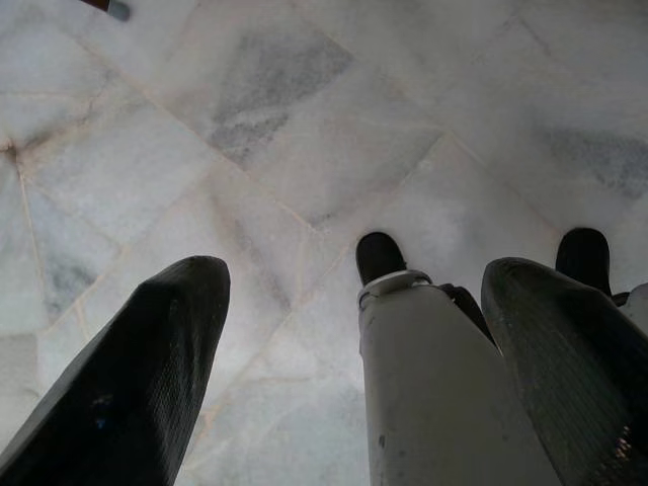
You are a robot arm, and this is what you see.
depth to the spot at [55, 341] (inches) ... 28.3
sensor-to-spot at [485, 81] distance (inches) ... 25.3
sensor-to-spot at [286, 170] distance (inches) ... 26.3
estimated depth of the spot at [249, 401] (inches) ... 27.2
